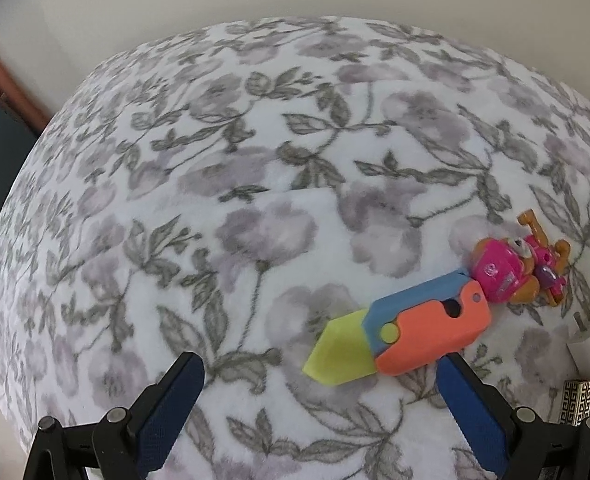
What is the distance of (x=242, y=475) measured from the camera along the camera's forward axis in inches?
5.18

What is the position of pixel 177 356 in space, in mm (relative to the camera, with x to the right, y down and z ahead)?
(-81, 76, 170)

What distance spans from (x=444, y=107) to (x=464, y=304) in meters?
0.175

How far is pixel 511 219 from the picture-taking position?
160 millimetres

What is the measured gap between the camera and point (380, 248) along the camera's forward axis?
0.172 metres

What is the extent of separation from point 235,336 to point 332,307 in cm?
6.3

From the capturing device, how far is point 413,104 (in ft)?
0.693

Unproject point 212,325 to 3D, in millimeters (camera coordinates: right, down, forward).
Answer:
(-54, 54, 173)

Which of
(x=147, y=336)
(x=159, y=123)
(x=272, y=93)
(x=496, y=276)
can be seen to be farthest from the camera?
(x=159, y=123)

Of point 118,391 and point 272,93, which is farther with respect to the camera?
point 272,93

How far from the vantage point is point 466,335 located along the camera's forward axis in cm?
12.4

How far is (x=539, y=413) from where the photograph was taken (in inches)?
4.18

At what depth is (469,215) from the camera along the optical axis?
16.8cm

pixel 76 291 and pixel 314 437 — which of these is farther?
pixel 76 291

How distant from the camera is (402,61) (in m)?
0.240

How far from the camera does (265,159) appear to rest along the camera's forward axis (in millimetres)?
211

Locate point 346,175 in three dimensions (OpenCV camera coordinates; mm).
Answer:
(35, -45, 193)

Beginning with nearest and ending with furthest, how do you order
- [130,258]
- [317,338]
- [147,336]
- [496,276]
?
[496,276], [317,338], [147,336], [130,258]

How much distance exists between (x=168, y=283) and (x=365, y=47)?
0.304m

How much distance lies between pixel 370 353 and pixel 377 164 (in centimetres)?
12.9

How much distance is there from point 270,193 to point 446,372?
0.157m

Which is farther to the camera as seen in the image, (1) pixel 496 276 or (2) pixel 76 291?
(2) pixel 76 291

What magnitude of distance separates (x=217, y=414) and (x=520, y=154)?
30.0 cm
